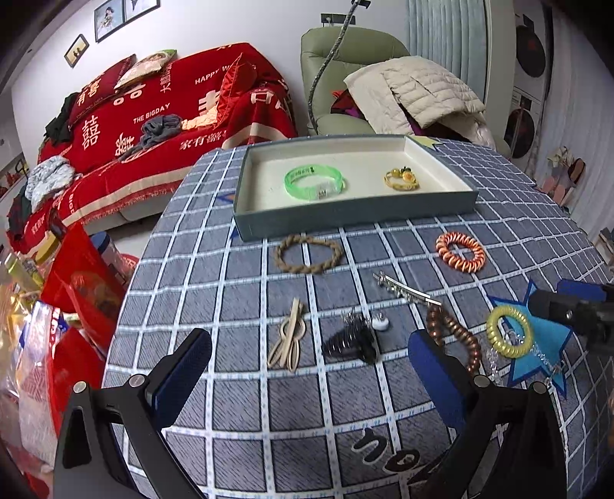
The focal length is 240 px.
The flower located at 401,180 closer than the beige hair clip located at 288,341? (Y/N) N.
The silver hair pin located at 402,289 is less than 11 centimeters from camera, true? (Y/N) N.
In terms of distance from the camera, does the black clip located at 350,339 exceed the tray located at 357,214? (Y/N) N.
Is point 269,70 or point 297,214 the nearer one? Point 297,214.
